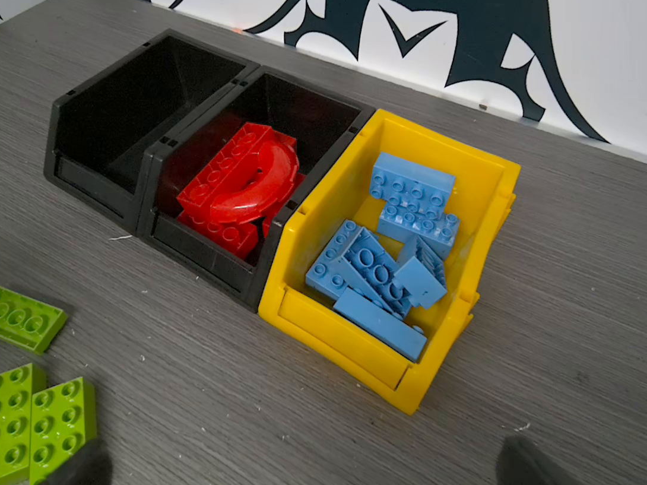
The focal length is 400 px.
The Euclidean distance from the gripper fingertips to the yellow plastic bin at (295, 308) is 177 millimeters.
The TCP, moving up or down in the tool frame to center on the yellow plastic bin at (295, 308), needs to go 80 millimeters down.
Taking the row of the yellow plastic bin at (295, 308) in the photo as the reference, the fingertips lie below it.
